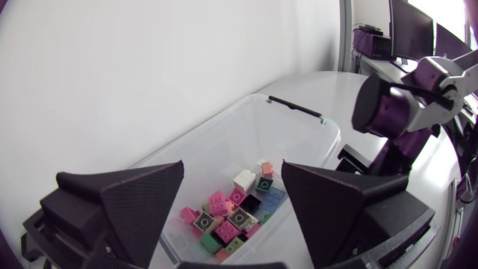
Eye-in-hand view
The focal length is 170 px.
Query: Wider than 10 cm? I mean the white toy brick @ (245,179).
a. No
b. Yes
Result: a. No
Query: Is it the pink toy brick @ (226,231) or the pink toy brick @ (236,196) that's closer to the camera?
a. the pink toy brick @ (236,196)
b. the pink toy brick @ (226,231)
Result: b. the pink toy brick @ (226,231)
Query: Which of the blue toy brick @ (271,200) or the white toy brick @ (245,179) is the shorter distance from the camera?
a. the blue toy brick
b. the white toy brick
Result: a. the blue toy brick
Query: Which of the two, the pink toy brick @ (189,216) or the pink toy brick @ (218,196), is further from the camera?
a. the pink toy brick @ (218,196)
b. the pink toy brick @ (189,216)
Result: a. the pink toy brick @ (218,196)
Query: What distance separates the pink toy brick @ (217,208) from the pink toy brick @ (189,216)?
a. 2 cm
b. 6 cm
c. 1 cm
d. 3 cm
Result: b. 6 cm
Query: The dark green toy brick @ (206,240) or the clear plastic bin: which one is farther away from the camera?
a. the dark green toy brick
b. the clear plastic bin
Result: b. the clear plastic bin
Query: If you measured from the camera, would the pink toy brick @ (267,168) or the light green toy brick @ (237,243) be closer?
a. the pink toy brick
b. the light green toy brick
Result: b. the light green toy brick
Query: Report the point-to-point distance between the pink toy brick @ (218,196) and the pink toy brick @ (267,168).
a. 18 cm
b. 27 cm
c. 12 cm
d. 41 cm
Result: c. 12 cm
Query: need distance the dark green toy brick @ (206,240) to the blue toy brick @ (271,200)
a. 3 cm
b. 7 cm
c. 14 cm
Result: c. 14 cm
